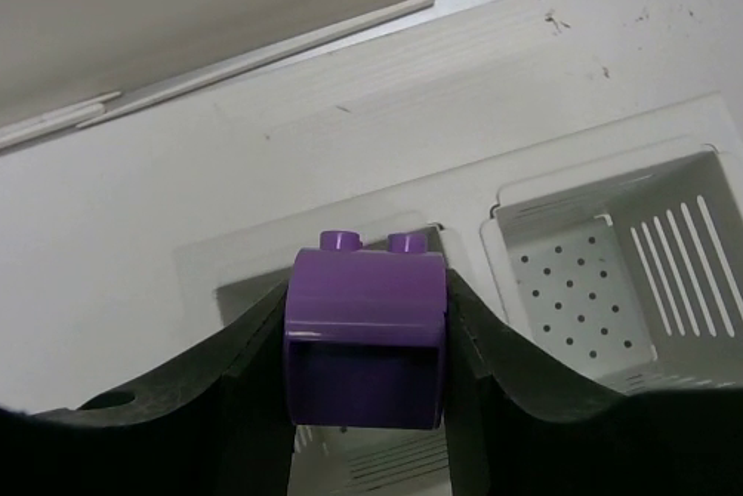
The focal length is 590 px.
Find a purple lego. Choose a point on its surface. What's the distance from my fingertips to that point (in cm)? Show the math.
Where the fingertips would meet: pixel (371, 284), depth ≈ 14.9 cm
Purple lego: pixel (363, 310), depth ≈ 11.9 cm
Ahead = object depth − fingertip depth = 11.9 − 14.9 = -3.0 cm
Right of the fingertips ≈ -0.1 cm
Down from the fingertips ≈ 0.1 cm
Total distance = √(ahead² + right² + down²) = √((-3.0)² + (-0.1)² + 0.1²) = 3.0 cm
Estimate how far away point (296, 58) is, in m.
0.347
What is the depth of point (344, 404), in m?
0.121
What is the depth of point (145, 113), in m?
0.337
